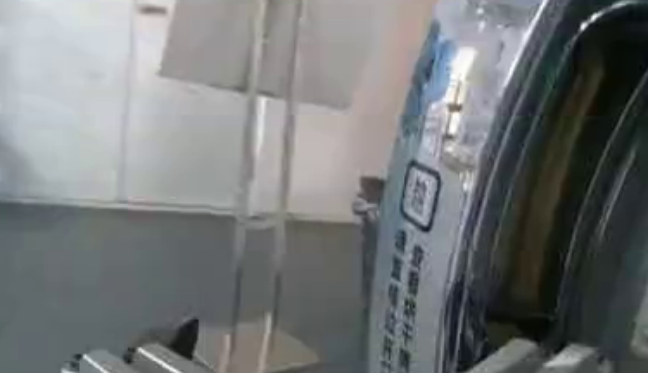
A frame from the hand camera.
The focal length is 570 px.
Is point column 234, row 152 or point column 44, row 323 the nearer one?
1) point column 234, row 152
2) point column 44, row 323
2
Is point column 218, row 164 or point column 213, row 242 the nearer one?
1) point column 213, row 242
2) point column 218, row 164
1
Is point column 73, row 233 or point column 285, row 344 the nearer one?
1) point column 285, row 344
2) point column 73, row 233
1
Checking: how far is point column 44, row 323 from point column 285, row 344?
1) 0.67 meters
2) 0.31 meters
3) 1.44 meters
1
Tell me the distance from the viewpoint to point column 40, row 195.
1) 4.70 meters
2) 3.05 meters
2
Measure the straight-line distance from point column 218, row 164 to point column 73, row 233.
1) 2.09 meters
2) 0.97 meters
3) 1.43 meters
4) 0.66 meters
2
